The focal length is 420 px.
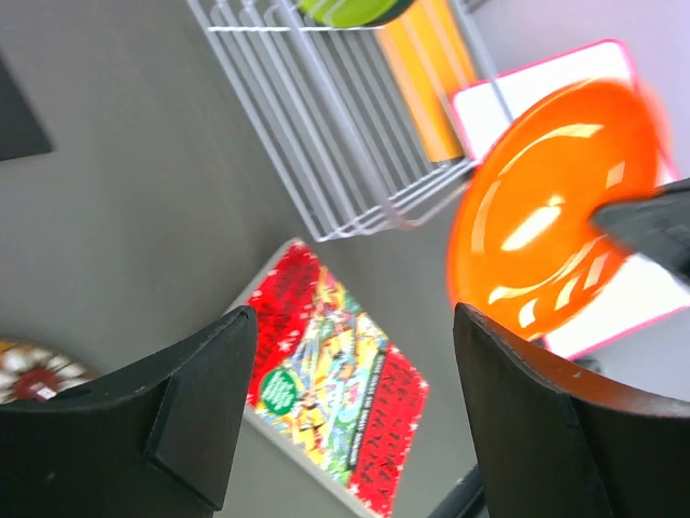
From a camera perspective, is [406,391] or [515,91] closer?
[406,391]

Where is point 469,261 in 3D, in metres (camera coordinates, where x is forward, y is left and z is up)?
(0.223, -0.063, -0.001)

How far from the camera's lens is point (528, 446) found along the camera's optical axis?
8.3cm

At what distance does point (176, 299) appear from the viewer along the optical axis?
0.925 feet

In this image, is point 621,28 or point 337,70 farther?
point 621,28

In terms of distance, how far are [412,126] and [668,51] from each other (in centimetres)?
44.5

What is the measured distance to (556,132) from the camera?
0.711 feet

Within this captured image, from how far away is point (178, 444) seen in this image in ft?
0.279

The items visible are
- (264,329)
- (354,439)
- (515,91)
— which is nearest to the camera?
(264,329)

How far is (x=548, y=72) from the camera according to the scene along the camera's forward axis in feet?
2.026

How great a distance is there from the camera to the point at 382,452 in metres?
0.343

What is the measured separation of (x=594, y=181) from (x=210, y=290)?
0.846 feet

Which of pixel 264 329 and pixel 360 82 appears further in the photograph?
pixel 360 82

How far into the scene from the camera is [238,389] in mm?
127

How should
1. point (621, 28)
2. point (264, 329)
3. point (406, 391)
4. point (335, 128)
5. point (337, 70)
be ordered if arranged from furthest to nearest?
point (621, 28) → point (337, 70) → point (335, 128) → point (406, 391) → point (264, 329)

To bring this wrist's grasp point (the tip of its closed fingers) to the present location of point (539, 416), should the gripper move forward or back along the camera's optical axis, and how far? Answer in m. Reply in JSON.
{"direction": "back", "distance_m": 0.071}

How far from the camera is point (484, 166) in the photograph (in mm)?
202

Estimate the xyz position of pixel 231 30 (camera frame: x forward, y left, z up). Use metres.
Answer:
(0.381, 0.109, 0.209)

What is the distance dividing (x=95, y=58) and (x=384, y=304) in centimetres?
31.0

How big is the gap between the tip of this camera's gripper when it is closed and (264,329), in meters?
0.165

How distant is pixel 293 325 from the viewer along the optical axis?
0.317m

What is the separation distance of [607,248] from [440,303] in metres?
0.240

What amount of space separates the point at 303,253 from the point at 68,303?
164 mm

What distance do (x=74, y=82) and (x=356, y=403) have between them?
0.305 meters

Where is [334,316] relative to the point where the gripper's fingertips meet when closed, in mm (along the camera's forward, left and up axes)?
(199, 14, -28)

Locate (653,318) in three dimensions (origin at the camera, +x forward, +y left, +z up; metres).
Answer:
(0.616, -0.449, -0.087)

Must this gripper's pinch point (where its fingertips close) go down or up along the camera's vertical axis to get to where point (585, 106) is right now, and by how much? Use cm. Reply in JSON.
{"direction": "up", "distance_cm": 9.5}
